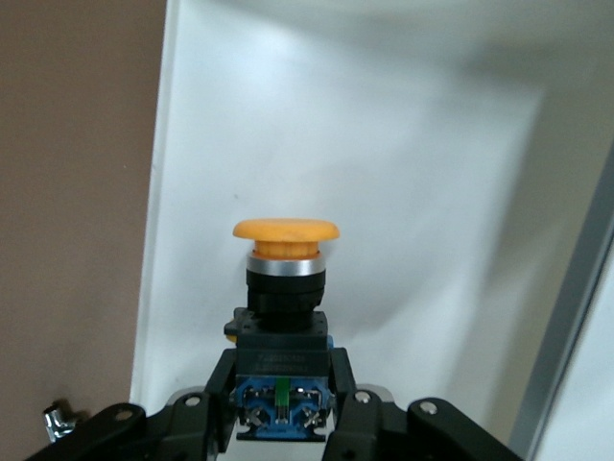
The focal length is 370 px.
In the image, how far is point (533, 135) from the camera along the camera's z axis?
19.0 centimetres

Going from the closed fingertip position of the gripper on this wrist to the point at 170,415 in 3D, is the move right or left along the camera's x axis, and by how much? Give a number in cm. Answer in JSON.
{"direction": "left", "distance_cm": 3.1}

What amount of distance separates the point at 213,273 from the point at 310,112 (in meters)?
0.102

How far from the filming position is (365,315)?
0.699ft

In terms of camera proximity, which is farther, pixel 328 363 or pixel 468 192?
pixel 468 192

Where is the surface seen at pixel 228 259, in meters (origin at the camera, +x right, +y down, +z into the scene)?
(-0.045, 0.015, 0.206)

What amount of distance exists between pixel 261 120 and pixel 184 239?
7.7cm

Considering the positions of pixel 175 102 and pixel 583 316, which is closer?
pixel 583 316

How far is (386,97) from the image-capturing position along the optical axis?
0.606 feet

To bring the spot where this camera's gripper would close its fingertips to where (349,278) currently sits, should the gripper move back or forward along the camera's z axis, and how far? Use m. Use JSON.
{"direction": "forward", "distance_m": 0.045}

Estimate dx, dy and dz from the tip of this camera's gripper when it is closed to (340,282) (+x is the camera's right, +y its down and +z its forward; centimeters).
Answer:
(2.8, -3.1, 4.6)

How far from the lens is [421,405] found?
11.1 centimetres

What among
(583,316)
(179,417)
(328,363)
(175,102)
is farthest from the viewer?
(175,102)

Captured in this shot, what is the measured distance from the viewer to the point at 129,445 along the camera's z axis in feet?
0.337

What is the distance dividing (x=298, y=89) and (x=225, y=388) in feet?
0.457

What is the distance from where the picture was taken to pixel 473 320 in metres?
0.213

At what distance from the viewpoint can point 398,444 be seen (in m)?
0.105

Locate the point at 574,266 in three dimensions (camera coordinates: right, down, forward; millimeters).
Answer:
(125, 16, 173)

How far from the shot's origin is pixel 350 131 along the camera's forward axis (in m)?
0.189

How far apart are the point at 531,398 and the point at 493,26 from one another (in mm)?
170

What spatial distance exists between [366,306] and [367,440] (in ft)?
0.405

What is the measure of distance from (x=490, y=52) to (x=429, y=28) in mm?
28

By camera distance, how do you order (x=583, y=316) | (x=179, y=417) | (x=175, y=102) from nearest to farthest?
1. (x=179, y=417)
2. (x=583, y=316)
3. (x=175, y=102)

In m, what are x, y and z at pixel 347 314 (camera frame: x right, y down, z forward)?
(0.022, 0.047, 0.213)

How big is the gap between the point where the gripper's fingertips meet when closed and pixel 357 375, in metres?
0.075

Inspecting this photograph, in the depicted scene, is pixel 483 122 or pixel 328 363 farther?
pixel 483 122

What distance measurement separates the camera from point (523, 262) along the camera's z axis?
0.671 feet
